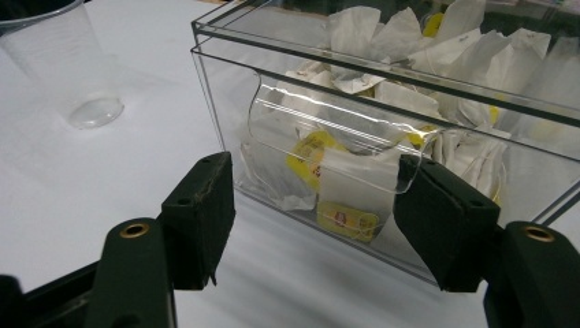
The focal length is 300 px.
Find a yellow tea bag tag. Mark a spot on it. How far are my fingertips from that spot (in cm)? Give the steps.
Where the fingertips would meet: pixel (313, 181), depth ~ 11.2 cm
Yellow tea bag tag: pixel (344, 220), depth ~ 15.2 cm
Forward = object depth - fingertip depth = 15.2 - 11.2 = 4.0 cm
Right of the fingertips ~ 1.9 cm
Down from the fingertips ~ 2.3 cm
Distance = sqrt(forward**2 + right**2 + down**2) = sqrt(4.0**2 + 1.9**2 + 2.3**2) = 5.0 cm
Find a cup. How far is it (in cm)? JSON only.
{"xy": [49, 43], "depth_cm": 20.4}
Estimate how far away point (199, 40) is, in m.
0.133
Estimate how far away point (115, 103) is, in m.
0.263
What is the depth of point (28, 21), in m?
0.191
